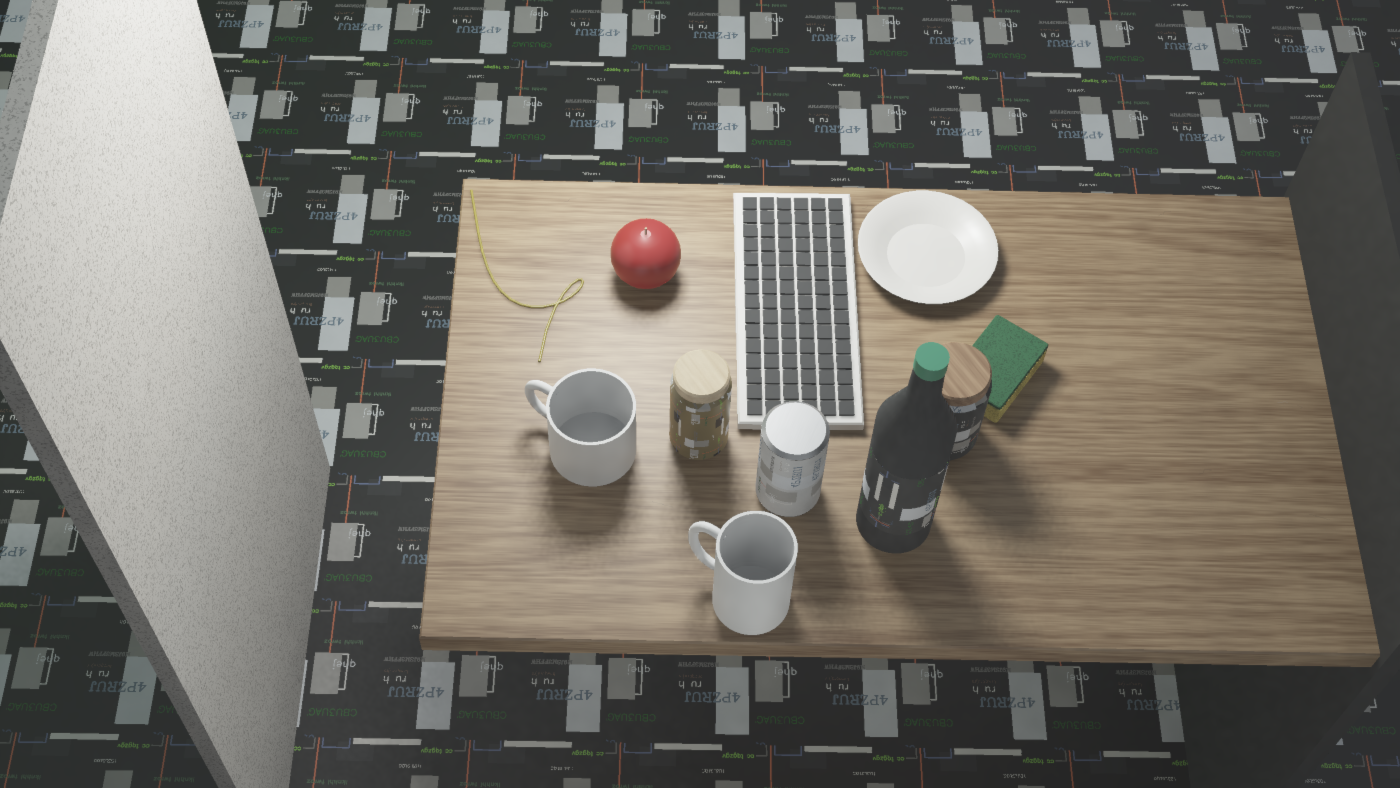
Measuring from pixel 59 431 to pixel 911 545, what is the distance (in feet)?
2.681

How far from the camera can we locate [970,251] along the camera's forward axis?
205.6 centimetres

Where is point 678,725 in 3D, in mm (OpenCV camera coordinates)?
(-29, 441, 2488)

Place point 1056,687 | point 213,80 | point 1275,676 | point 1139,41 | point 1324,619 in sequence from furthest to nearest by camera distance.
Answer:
point 1139,41 > point 1056,687 > point 1275,676 > point 213,80 > point 1324,619

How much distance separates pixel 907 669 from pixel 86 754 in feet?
3.582

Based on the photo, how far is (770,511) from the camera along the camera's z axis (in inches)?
74.01

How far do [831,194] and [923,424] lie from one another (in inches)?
18.72

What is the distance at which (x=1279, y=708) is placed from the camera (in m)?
2.113

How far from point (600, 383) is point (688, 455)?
0.116m

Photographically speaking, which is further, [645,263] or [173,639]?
[645,263]

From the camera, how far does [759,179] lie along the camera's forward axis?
2981 millimetres

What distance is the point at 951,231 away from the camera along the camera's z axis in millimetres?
2073

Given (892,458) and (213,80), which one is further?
(213,80)

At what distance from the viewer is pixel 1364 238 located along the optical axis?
188.3 cm

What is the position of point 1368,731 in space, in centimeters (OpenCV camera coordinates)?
(89.6, 45.2, 250.8)

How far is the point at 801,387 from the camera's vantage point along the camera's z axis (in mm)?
1945

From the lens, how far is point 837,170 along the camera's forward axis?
299.5 centimetres
